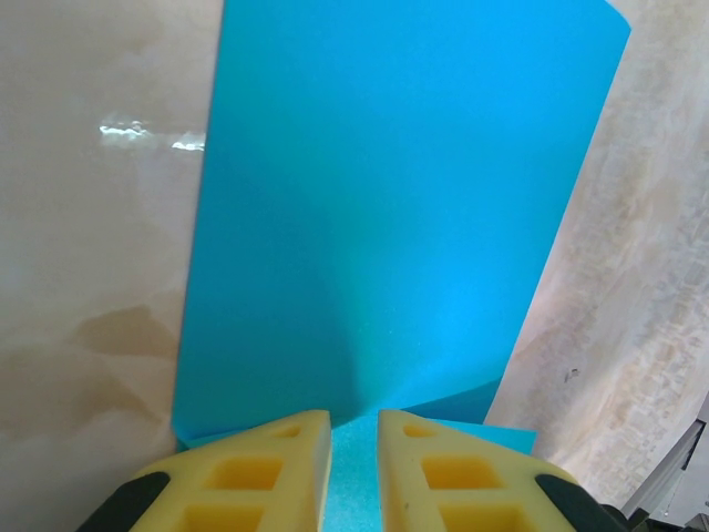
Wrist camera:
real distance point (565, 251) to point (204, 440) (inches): 4.7
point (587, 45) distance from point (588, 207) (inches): 2.0
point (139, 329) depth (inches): 2.4
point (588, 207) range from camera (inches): 5.5
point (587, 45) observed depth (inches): 4.3
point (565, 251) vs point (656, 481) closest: point (565, 251)
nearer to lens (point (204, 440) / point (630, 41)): point (204, 440)
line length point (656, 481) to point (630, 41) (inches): 20.9
